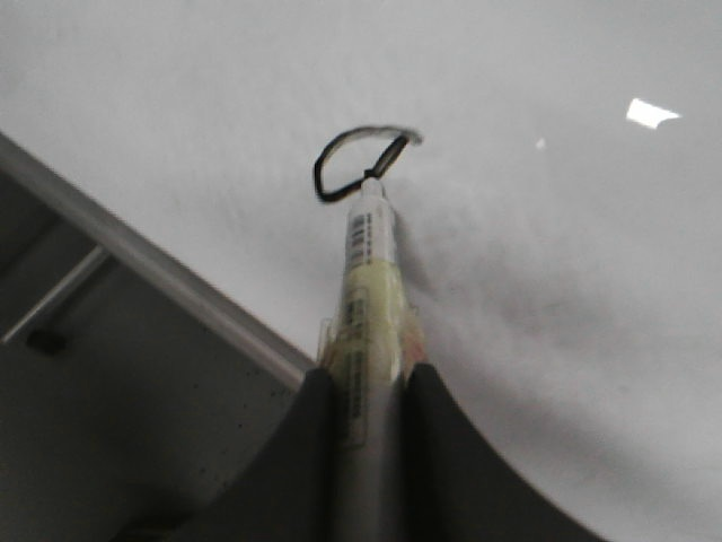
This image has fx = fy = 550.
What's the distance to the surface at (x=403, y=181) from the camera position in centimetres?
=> 18.2
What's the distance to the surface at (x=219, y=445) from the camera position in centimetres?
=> 103.7
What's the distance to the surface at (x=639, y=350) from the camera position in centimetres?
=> 16.0
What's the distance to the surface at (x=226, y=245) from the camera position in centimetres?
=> 23.3
